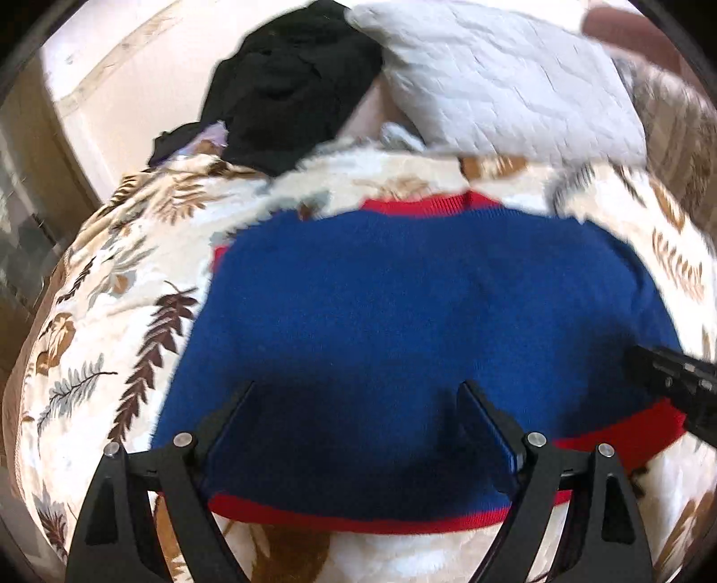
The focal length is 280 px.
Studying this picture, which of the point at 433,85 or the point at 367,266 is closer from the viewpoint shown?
the point at 367,266

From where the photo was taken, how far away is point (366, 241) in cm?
21.6

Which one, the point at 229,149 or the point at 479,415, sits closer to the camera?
the point at 479,415

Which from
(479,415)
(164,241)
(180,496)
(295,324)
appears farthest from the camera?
(164,241)

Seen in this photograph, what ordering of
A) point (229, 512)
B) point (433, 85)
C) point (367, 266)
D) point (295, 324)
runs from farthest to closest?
1. point (433, 85)
2. point (367, 266)
3. point (295, 324)
4. point (229, 512)

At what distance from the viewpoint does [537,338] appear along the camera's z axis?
0.142m

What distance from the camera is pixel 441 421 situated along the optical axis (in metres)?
0.125

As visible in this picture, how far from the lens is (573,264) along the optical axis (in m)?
0.171

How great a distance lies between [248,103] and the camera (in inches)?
13.77

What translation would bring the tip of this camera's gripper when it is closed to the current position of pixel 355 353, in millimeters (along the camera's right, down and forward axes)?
(-1, -9, 24)

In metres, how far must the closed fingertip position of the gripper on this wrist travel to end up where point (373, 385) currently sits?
0.016

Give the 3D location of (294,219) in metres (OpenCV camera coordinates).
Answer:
(-0.062, -0.088, 0.256)

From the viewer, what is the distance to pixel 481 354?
0.141m

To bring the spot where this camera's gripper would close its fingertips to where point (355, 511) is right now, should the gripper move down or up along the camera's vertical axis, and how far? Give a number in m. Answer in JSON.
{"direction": "down", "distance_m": 0.063}

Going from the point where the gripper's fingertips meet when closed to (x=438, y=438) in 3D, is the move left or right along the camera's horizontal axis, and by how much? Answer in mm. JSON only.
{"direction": "right", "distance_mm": 40}

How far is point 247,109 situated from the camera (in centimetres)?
35.6

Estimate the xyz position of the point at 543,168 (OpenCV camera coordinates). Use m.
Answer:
(0.281, -0.210, 0.304)

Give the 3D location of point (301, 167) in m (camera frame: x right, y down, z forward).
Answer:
(-0.083, -0.212, 0.367)

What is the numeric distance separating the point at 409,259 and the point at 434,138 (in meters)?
0.227

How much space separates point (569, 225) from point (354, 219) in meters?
0.220

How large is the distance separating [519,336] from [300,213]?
0.250 m

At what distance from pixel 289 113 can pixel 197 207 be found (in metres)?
0.209

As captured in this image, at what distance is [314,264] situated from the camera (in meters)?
0.201

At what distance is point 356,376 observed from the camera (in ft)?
0.481

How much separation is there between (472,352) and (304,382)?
95 mm

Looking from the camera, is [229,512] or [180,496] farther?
[229,512]
